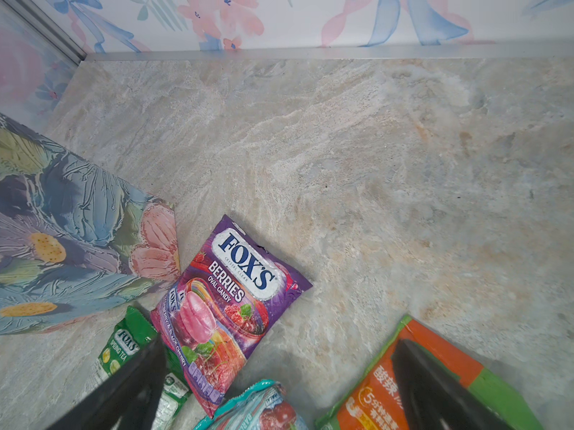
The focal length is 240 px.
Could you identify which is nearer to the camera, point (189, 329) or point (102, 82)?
point (189, 329)

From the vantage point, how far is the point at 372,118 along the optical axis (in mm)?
306

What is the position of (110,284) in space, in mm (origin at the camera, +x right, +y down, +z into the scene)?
(-172, 64, 232)

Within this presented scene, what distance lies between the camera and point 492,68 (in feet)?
0.939

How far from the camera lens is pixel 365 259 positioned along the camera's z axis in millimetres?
259

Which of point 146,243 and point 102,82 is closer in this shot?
point 146,243

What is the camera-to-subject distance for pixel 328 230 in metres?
0.278

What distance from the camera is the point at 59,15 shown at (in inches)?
18.98

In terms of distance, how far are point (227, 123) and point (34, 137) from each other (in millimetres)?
218

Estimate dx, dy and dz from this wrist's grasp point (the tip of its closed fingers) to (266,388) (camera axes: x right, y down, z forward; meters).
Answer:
(-0.015, 0.098, 0.124)

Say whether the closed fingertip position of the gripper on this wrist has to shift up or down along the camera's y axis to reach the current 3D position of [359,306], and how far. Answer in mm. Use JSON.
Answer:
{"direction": "down", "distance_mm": 37}

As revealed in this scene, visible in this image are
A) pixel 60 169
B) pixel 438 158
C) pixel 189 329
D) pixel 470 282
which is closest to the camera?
pixel 60 169

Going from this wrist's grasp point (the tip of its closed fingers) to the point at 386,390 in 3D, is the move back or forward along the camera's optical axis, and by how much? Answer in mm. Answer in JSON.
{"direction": "forward", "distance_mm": 116}

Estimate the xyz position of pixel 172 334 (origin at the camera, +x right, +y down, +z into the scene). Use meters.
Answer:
(-0.124, 0.122, 0.259)

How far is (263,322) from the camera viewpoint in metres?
0.236

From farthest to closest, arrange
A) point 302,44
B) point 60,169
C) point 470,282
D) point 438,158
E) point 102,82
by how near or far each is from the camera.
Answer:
point 102,82 → point 302,44 → point 438,158 → point 470,282 → point 60,169

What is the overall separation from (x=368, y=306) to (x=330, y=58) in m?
0.321

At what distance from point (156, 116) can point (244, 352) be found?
0.381m

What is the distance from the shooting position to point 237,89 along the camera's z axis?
0.380 m

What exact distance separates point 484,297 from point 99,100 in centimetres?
65.9

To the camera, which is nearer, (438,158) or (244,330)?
(244,330)

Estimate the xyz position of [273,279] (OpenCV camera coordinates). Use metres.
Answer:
(-0.015, 0.062, 0.247)

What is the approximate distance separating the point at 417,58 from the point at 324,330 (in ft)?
1.101

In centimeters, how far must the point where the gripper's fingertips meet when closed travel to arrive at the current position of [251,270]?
16.4

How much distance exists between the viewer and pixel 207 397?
9.11 inches

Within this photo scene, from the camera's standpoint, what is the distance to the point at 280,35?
388 mm

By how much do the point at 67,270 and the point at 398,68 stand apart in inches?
16.03
